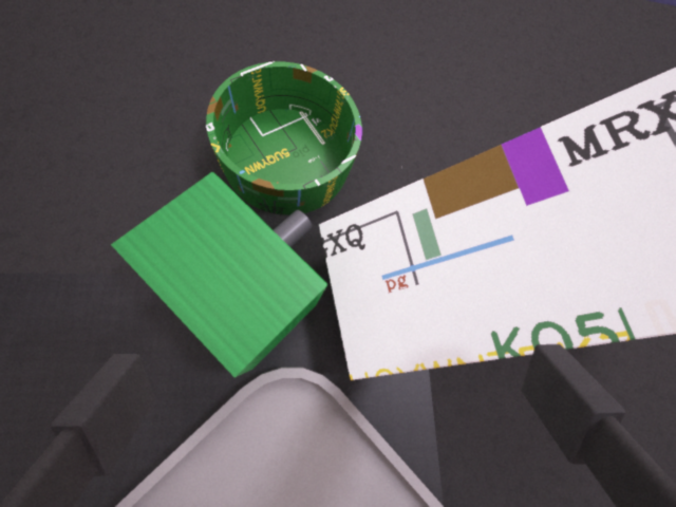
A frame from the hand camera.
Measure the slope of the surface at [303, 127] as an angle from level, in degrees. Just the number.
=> 0
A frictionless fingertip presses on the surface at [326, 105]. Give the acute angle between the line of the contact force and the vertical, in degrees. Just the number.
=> 88
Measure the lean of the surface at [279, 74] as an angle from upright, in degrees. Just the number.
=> 1
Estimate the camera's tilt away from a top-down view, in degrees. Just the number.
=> 19
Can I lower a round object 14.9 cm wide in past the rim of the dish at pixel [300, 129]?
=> no
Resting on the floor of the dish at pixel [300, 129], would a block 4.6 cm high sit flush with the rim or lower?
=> no
